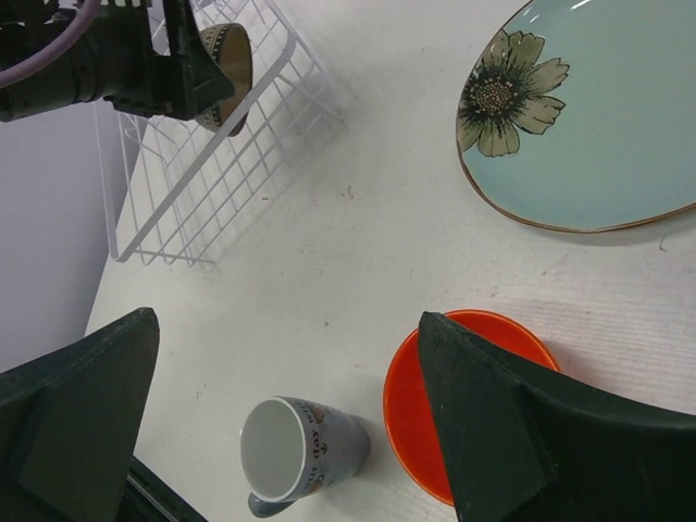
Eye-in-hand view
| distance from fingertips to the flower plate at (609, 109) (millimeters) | 285 |
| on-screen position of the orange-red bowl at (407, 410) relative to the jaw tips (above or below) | below |
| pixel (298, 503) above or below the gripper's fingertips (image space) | below |
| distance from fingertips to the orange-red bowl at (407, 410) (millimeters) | 194 |
